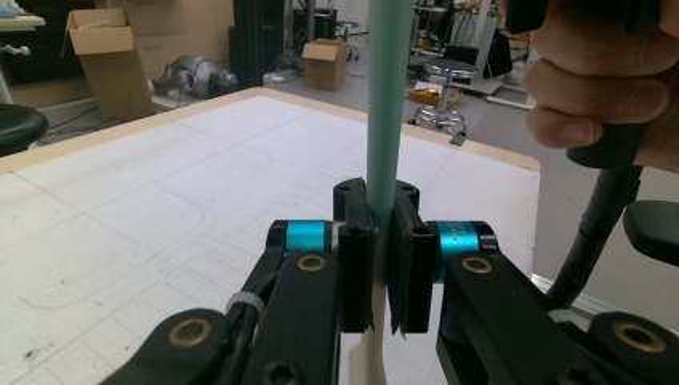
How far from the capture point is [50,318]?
0.226 m

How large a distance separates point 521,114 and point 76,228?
3149 millimetres

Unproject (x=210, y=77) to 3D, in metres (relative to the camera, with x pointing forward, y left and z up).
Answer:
(2.402, 0.896, 0.793)

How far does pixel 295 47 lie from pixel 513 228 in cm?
395.0

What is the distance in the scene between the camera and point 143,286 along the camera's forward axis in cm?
25.4

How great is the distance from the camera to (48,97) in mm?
2203

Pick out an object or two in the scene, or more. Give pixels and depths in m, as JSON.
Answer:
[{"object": "slim mint-green handle", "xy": [386, 113], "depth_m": 0.079}]

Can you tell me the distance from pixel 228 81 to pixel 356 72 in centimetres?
162.9

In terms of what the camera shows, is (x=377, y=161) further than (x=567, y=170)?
No

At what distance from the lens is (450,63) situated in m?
2.149

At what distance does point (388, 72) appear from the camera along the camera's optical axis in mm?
74

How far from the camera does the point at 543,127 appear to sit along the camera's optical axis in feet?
0.543

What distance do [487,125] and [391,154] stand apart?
2.728 meters

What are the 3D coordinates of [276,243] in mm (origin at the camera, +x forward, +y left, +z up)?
(85, 16, -12)

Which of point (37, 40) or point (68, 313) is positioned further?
point (37, 40)

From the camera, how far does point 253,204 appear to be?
1.167 ft

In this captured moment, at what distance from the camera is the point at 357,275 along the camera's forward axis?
8.1cm

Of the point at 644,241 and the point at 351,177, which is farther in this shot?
the point at 351,177
